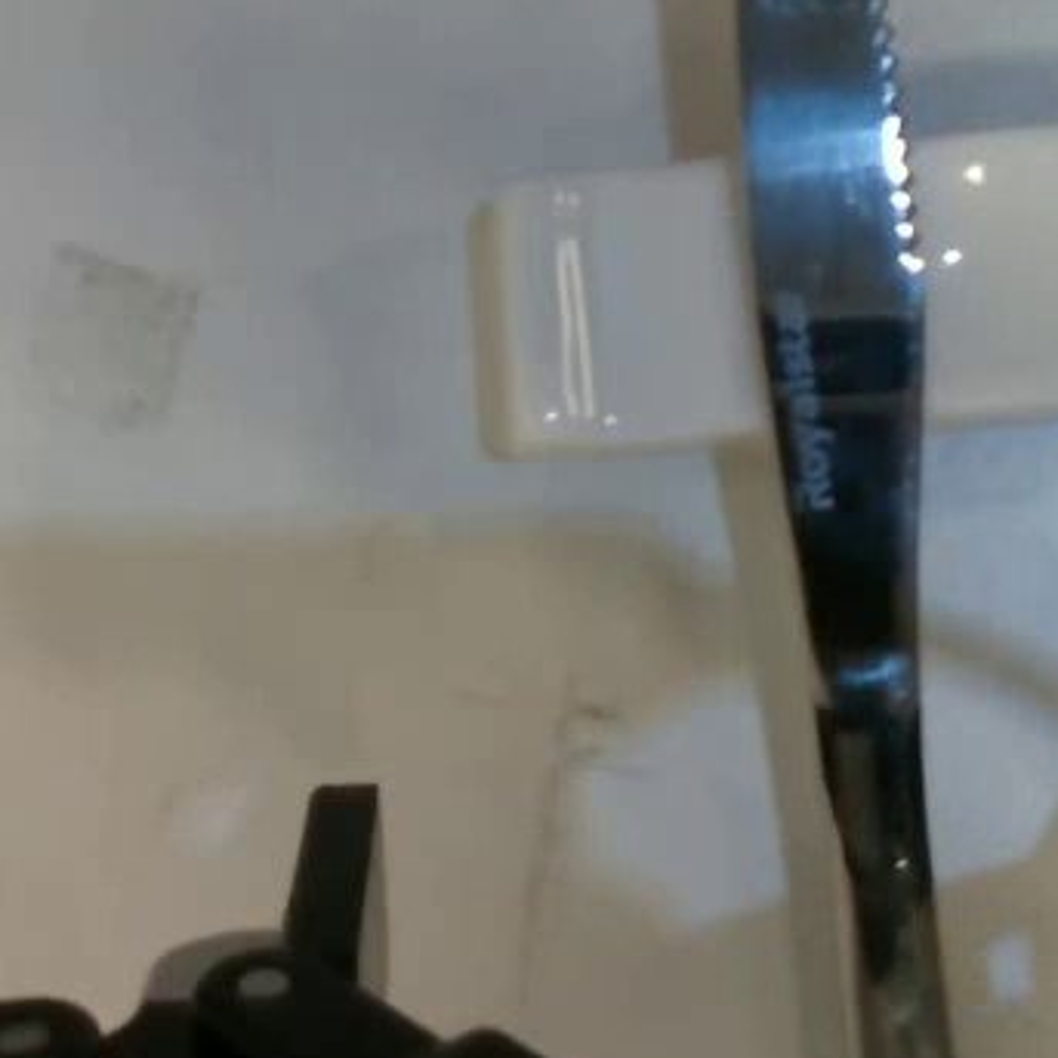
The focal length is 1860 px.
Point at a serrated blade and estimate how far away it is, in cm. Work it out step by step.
Location: (837, 266)
Edge pixels: (782, 458), (920, 441)
Apparent span = sqrt((920 - 782)^2 + (458 - 441)^2) = 139 px
True span ≈ 1.5 cm
Depth = focal length * true span / apparent span = 1860 * 1.5 / 139 = 20.1 cm
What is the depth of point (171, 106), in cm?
23.2
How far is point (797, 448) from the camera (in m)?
0.207
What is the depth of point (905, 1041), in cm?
21.4
